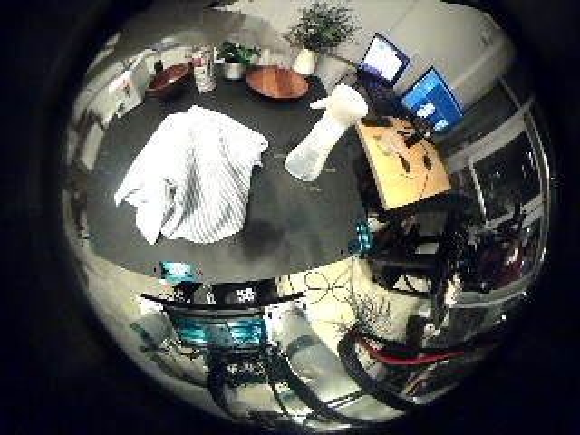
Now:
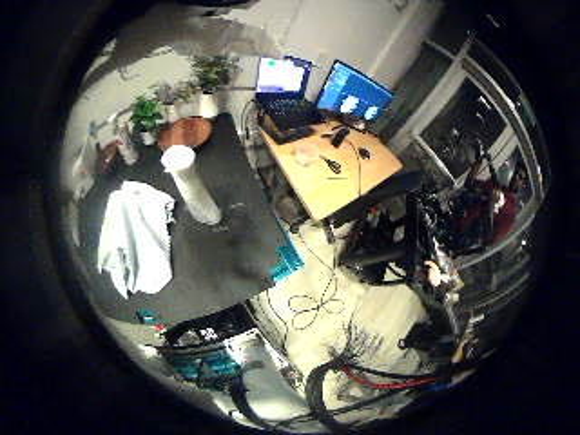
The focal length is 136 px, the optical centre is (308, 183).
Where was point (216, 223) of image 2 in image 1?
[310, 181]
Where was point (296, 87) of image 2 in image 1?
[389, 77]
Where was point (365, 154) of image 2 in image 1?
[426, 163]
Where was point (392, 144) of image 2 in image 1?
[447, 162]
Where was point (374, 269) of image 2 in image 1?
[391, 272]
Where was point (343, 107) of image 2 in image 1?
[420, 111]
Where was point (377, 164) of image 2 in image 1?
[436, 176]
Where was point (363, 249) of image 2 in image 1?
[389, 250]
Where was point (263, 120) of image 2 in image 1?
hidden
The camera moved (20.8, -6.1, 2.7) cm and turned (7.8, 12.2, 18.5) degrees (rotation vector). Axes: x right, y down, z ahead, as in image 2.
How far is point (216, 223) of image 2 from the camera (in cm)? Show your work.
Match in image 1: (310, 181)
Lens distortion: too large to triangulate
Estimated depth ≈ 35.8 cm
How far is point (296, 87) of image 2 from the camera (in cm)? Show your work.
Match in image 1: (389, 77)
Lens distortion: too large to triangulate
Estimated depth ≈ 72.7 cm
